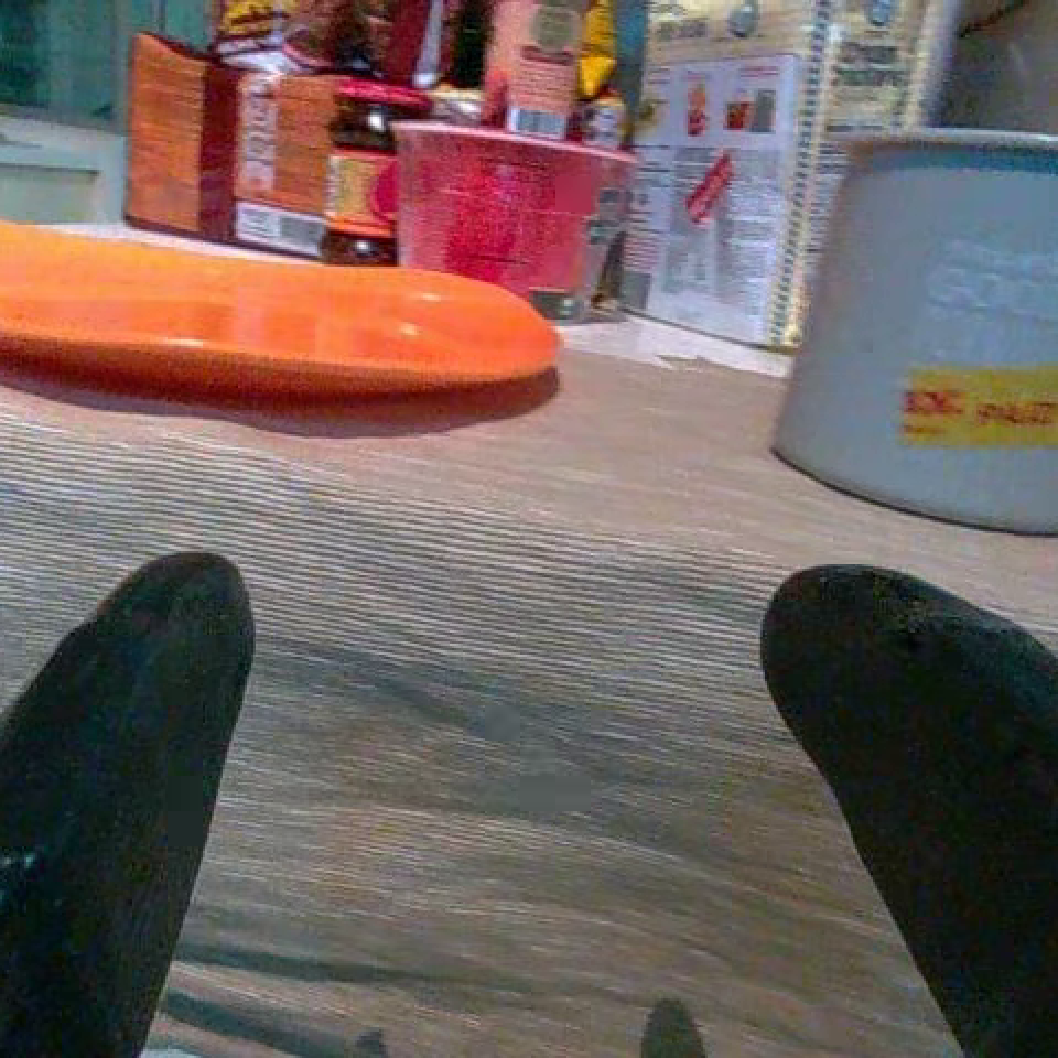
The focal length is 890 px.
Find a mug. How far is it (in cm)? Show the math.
Location: (979, 322)
Edges: (935, 517), (1035, 135)
Apparent size = √((1035 - 935)² + (517 - 135)²) = 395 px
Physical size ≈ 8.0 cm
Distance from the camera = focal length × physical size / apparent size = 890 × 8.0 / 395 = 18.0 cm
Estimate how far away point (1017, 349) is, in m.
0.18
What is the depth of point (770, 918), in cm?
18.6
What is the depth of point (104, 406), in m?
0.19
